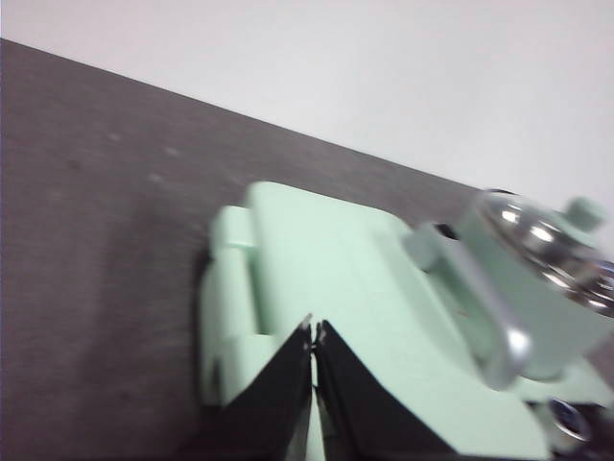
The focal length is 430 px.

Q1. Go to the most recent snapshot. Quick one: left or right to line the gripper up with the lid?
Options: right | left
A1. right

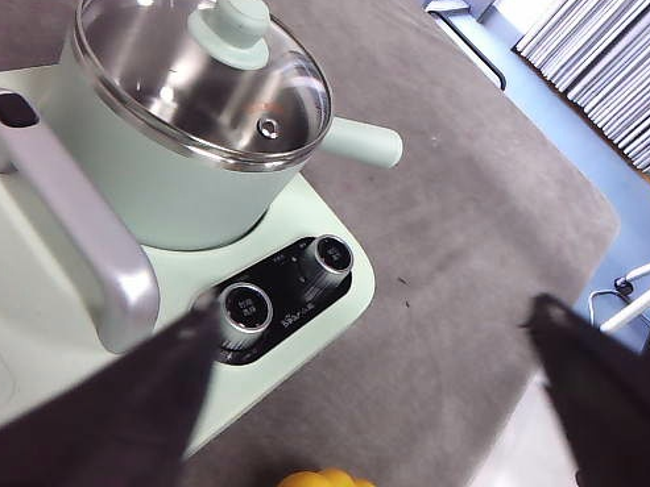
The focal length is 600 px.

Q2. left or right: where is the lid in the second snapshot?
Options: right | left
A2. left

